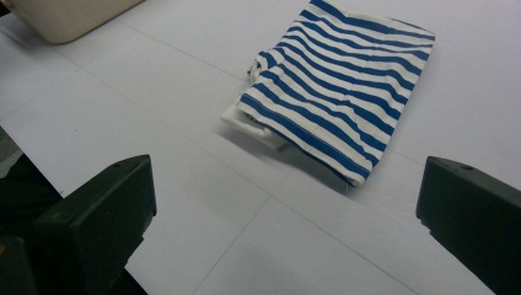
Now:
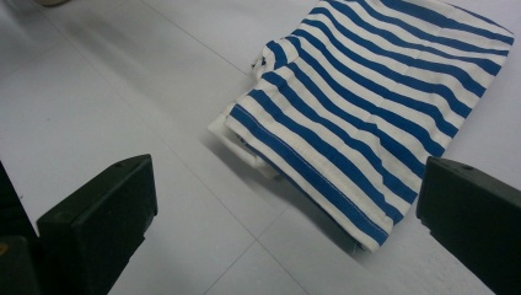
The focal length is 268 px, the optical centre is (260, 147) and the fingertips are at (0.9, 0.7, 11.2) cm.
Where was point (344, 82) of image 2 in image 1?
[321, 76]
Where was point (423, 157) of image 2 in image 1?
[387, 120]
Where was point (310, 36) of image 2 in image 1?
[291, 46]
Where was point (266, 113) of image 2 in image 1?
[267, 98]
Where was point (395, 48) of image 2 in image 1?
[354, 50]
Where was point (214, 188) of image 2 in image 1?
[230, 163]
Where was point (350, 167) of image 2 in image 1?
[335, 128]
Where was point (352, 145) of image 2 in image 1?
[334, 115]
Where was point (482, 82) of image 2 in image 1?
[418, 66]
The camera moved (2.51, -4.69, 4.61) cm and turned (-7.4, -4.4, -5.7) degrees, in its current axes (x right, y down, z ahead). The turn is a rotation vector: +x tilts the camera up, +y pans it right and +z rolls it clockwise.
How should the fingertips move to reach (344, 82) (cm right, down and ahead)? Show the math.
Match in image 1: (321, 76)
Lens distortion: small
With the camera's turn undone = (321, 76) rotated by (7.4, 4.4, 5.7) degrees = (355, 43)
Parallax in y = 43 − 82 = -39 px
Pixels from centre = 43 − 147 = -104 px
Depth = (focal length × move down − pixels from centre × move ahead) / parallax = (268 × (-4.69) − (-104) × 4.61) / (-39) = (-1256.92 − (-479.44)) / (-39) = -777.48 / (-39) = 19.9 cm
Right of the camera = (x − centre x) × depth / focal length = (344 − 260) × 19.9 / 268 = 6.2 cm
Down from the camera = (y − centre y) × depth / focal length = (82 − 147) × 19.9 / 268 = -4.8 cm
Offset = (right, down, depth) − fingertips = (6.2, -4.8, 19.9) − (0.9, 0.7, 11.2) = (5.3, -5.5, 8.7) cm
If I closed now, would that point be between the fingertips? no
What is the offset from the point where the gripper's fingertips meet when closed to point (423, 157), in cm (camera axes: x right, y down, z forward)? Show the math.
Match in image 1: (387, 120)
Lens distortion: small
With the camera's turn undone = (387, 120) rotated by (7.4, 4.4, 5.7) degrees = (420, 97)
Parallax in y = 97 − 157 = -60 px
Pixels from centre = 97 − 147 = -50 px
Depth = (focal length × move down − pixels from centre × move ahead) / parallax = (268 × (-4.69) − (-50) × 4.61) / (-60) = (-1256.92 − (-230.5)) / (-60) = -1026.42 / (-60) = 17.1 cm
Right of the camera = (x − centre x) × depth / focal length = (423 − 260) × 17.1 / 268 = 10.4 cm
Down from the camera = (y − centre y) × depth / focal length = (157 − 147) × 17.1 / 268 = 0.6 cm
Offset = (right, down, depth) − fingertips = (10.4, 0.6, 17.1) − (0.9, 0.7, 11.2) = (9.5, -0.1, 5.9) cm
If I closed now, would that point be between the fingertips? no
